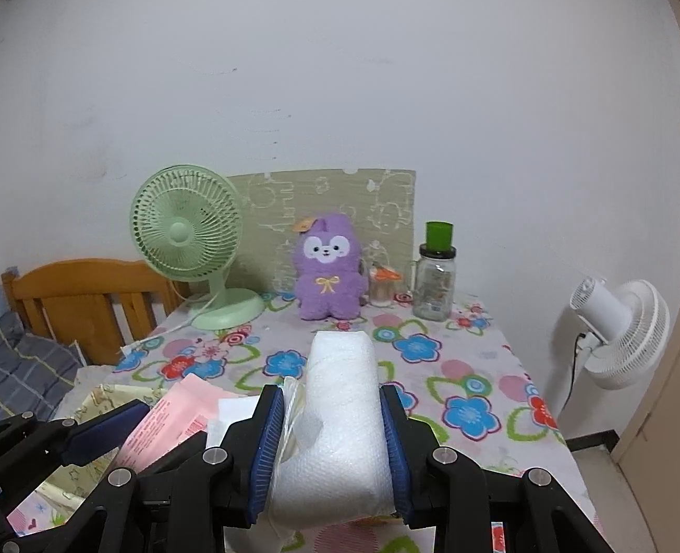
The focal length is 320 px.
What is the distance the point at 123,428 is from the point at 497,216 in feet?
2.50

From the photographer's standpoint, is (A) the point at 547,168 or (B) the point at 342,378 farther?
(A) the point at 547,168

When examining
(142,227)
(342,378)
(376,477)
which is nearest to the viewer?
(376,477)

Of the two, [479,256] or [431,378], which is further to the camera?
[479,256]

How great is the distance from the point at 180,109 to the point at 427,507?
0.83 metres

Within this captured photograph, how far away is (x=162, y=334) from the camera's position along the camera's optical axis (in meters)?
0.58

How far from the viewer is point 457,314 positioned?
63.1 cm

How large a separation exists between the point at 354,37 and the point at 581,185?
638mm

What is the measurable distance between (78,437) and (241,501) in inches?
3.96

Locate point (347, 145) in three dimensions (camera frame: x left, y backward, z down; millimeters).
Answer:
(-18, -650, -281)

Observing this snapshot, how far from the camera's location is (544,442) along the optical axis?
0.30 meters

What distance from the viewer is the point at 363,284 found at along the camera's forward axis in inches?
25.35

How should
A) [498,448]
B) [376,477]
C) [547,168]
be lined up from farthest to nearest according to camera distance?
1. [547,168]
2. [498,448]
3. [376,477]

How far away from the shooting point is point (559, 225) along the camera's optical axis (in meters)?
0.66

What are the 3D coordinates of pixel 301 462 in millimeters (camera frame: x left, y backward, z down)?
(11, -80, 53)

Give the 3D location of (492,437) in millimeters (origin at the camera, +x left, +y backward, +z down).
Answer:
(-190, -325, 190)

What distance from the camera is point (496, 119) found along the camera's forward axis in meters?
0.60

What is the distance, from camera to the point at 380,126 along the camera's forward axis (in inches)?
24.84

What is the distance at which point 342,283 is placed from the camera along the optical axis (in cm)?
61.6

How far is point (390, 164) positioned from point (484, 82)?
0.30 m

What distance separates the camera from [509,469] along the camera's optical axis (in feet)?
0.90

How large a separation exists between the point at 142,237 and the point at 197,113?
0.33m

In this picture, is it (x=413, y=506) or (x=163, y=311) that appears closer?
(x=413, y=506)
